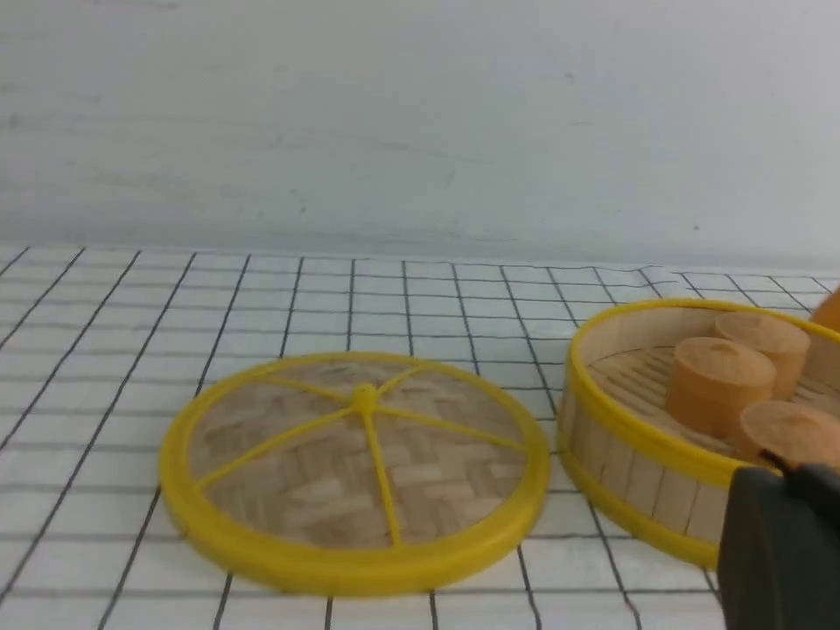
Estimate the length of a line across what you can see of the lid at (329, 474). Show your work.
True span ~ 21.4 cm
Edges: (160, 474), (549, 474)
Span in pixels = 549 - 160 = 389 px
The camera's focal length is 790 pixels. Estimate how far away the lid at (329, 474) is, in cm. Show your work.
Distance = focal length * true span / span in pixels = 790 * 21.4 / 389 = 43.5 cm
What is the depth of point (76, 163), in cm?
74.2
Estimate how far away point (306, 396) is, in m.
0.48
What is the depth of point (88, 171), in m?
0.75
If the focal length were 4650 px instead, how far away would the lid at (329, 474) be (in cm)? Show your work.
Distance = focal length * true span / span in pixels = 4650 * 21.4 / 389 = 255.8 cm
